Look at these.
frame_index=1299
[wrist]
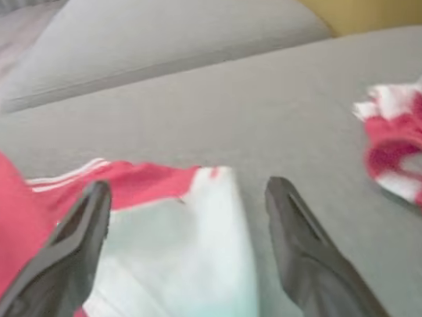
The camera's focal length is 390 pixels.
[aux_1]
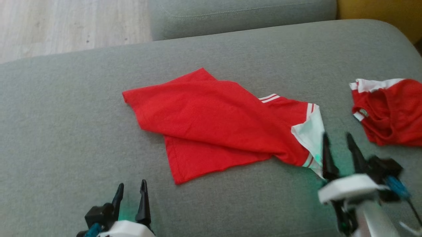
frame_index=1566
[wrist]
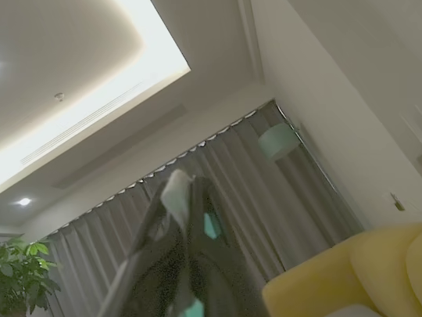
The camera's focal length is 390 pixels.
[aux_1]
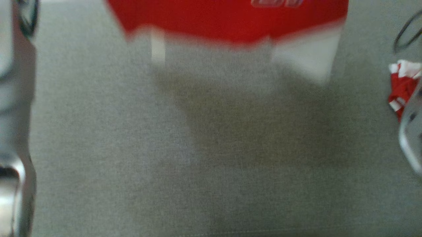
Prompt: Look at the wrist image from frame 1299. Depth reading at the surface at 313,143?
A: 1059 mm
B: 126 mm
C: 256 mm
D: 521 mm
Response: C

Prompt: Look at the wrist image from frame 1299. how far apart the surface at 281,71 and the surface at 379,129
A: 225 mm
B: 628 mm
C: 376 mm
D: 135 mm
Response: D

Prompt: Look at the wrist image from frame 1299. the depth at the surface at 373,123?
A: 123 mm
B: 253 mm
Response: B

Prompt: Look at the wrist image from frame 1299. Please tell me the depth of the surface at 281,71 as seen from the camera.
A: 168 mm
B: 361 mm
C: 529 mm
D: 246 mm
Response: B

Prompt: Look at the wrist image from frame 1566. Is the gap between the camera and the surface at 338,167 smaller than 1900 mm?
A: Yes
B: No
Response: B

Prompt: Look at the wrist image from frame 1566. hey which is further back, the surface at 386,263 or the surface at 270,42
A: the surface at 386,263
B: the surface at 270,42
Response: B

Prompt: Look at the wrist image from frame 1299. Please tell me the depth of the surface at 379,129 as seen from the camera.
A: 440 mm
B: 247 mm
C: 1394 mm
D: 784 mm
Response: B

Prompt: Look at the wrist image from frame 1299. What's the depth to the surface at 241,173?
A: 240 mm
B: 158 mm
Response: A

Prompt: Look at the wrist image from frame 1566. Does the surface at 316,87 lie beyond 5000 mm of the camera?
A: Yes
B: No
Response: B

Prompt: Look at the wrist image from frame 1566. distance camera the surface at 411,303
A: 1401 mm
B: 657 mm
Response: A

